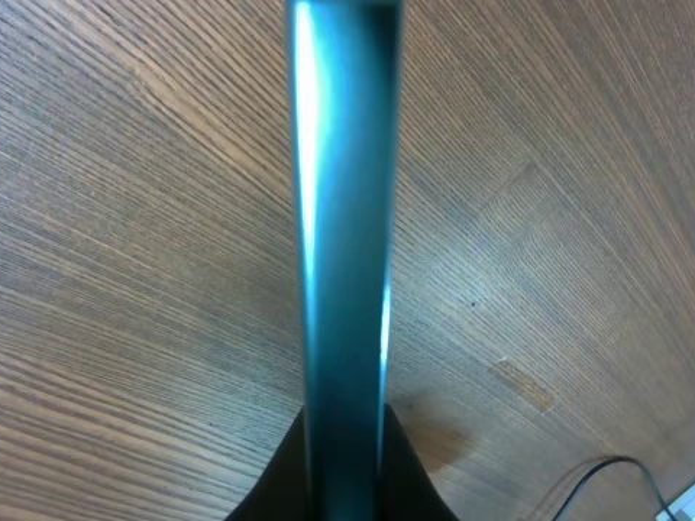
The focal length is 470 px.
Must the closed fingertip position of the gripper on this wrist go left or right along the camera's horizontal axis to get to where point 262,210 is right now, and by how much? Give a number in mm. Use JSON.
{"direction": "left", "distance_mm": 37}

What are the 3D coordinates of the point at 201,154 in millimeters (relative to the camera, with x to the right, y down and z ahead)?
(-59, -43, 190)

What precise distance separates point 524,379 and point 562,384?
0.042m

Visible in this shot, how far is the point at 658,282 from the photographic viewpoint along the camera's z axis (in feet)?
1.096

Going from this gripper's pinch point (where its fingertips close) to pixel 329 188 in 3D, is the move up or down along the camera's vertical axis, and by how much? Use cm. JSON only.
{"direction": "up", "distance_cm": 4.1}

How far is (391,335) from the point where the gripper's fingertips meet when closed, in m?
0.175

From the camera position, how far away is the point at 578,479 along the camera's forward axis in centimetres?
43.4

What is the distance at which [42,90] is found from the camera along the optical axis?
0.162 meters

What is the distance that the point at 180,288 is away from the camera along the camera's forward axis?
0.700ft

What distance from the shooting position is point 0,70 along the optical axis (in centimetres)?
15.6

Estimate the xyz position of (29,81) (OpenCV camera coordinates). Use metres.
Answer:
(-0.109, -0.061, 0.160)

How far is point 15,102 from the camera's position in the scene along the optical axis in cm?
16.1

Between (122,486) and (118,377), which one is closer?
(118,377)

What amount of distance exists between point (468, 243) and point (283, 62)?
0.446 feet

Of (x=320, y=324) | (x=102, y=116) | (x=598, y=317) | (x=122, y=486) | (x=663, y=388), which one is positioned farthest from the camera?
(x=663, y=388)

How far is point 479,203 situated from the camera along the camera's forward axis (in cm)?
24.8

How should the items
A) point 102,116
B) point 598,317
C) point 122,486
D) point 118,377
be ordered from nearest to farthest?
point 102,116 → point 118,377 → point 122,486 → point 598,317

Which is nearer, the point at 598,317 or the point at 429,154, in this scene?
the point at 429,154

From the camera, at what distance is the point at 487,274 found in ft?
0.895

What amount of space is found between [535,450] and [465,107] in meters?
0.298

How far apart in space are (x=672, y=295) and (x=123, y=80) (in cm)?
38.2

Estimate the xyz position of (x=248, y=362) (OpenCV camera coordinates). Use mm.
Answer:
(-52, 53, 245)

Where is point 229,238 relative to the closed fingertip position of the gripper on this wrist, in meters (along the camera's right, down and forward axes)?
(-0.052, -0.044, 0.115)

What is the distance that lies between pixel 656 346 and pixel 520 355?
143mm

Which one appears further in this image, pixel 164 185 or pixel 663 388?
pixel 663 388

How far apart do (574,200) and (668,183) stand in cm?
7.3

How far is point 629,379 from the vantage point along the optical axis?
0.383 meters
